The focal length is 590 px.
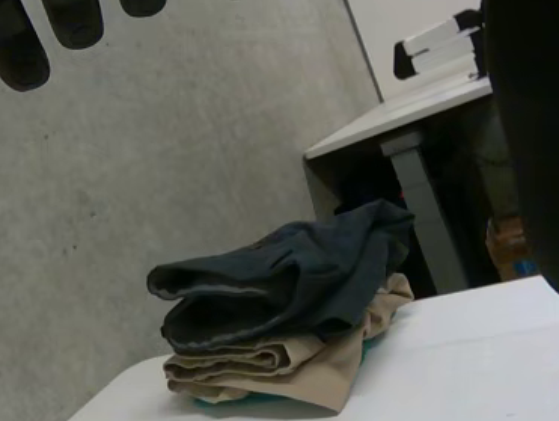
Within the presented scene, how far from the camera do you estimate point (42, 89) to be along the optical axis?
939 millimetres

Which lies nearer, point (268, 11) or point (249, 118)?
point (249, 118)

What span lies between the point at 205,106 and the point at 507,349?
0.982 metres

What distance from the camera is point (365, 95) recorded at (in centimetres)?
256.5

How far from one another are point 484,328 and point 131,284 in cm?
60.7

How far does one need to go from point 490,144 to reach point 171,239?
5.234ft

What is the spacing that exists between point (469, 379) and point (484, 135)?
76.84 inches

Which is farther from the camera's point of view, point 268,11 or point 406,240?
point 268,11

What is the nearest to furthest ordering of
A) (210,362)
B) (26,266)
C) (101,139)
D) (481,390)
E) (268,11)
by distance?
1. (481,390)
2. (210,362)
3. (26,266)
4. (101,139)
5. (268,11)

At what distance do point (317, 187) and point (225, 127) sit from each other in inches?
18.94

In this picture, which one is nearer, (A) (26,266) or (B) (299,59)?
(A) (26,266)

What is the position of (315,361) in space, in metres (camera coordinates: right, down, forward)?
(0.034, 0.144, 0.564)

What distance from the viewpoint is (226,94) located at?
1481 mm

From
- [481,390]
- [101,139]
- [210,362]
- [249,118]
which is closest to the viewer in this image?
[481,390]

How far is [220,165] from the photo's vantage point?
1.359 meters

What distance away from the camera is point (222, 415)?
2.063 feet

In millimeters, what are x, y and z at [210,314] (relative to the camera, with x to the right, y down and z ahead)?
(-70, 104, 590)

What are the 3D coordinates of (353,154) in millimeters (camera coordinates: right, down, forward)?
(247, -188, 2016)

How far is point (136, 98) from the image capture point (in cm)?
115.1

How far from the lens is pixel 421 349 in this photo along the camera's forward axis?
0.606 metres

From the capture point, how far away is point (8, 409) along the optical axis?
733 mm

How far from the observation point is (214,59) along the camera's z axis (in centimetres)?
147.4

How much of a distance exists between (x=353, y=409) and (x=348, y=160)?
5.016 ft
